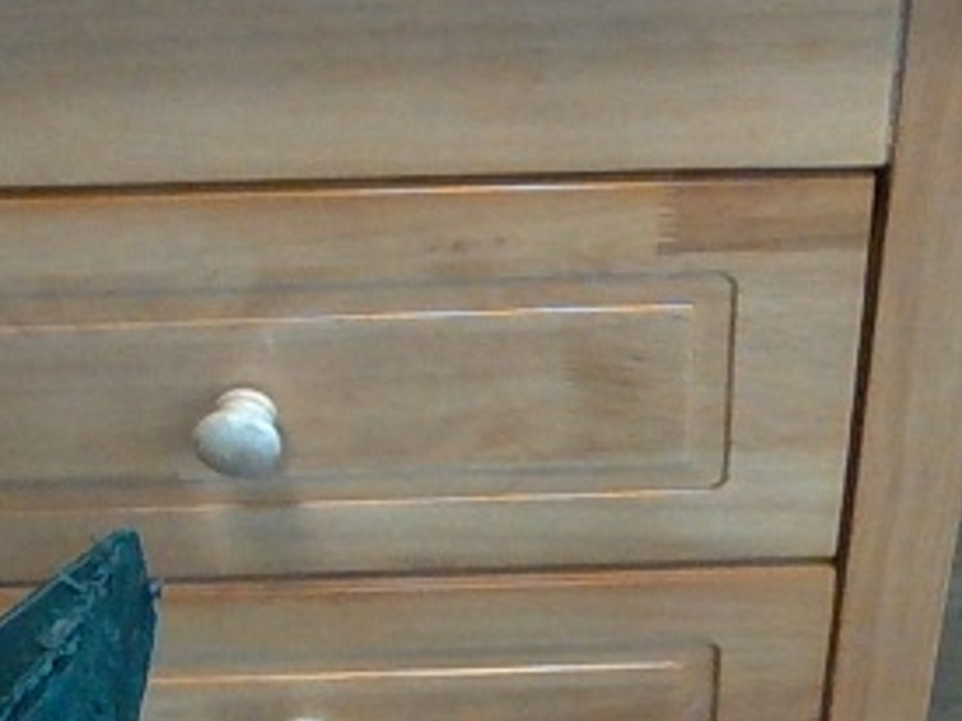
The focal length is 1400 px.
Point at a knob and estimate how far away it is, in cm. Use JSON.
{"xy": [239, 442], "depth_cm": 40.5}
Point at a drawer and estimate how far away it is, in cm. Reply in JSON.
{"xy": [589, 372], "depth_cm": 42.1}
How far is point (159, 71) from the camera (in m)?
0.36
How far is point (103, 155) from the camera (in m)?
0.38
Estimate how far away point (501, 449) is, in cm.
43.6
